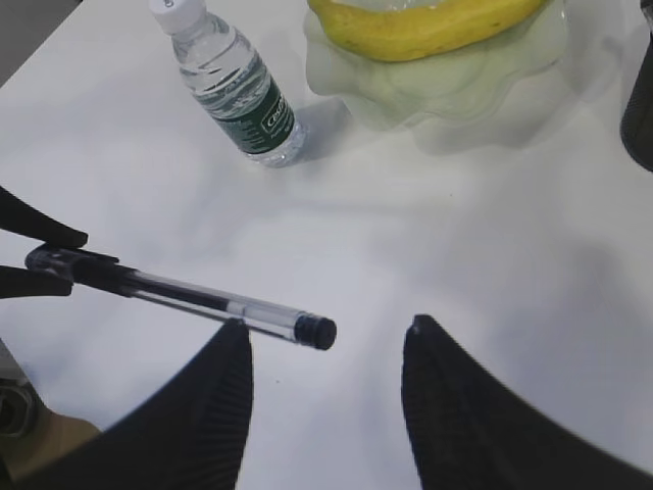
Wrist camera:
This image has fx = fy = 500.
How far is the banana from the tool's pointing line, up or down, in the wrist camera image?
Looks like 4.4 cm up.

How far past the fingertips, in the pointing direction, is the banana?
Roughly 36.4 cm.

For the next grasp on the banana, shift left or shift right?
From what I can see, right.

